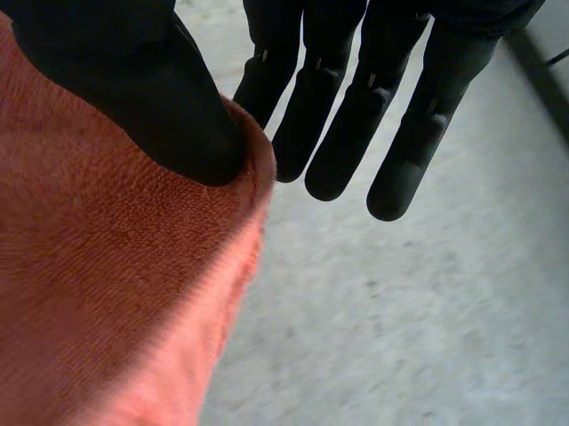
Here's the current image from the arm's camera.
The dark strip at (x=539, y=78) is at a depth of 112.9 centimetres.
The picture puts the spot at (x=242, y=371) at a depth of 51.4 centimetres.
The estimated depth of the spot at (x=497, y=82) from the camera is 105.6 centimetres.
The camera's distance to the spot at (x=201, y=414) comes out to 47.6 centimetres.
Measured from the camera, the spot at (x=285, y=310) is 57.0 centimetres away.
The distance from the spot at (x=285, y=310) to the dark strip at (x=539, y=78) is 116.5 centimetres.
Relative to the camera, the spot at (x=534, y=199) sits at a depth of 94.9 centimetres.
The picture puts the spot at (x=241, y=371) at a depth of 51.4 centimetres.
